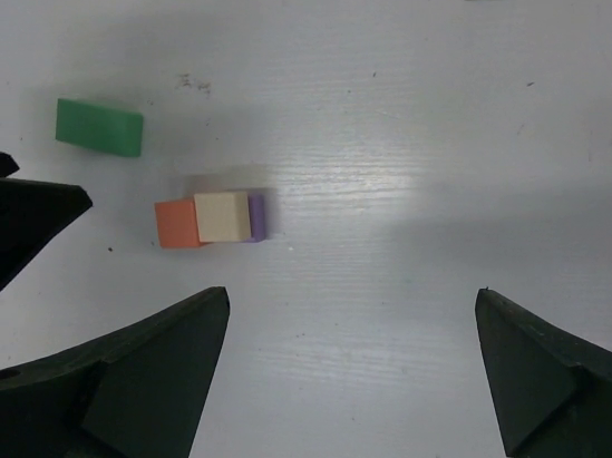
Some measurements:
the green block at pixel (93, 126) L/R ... Left
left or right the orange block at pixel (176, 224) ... Left
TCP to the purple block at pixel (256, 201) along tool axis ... 0.118 metres
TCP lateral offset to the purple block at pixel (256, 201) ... 0.065 metres to the left
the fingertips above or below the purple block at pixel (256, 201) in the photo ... Below
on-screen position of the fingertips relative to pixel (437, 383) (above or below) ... Above
